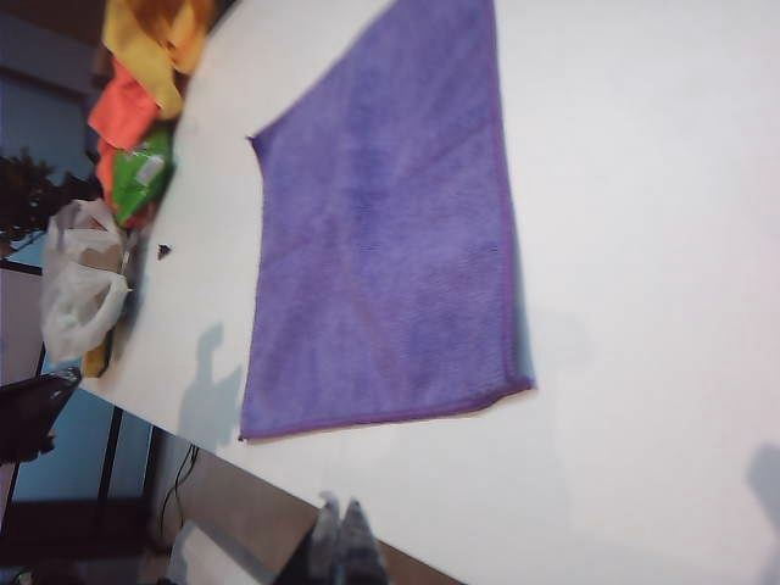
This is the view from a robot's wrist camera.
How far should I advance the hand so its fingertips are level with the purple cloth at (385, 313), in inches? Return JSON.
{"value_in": 8.3}

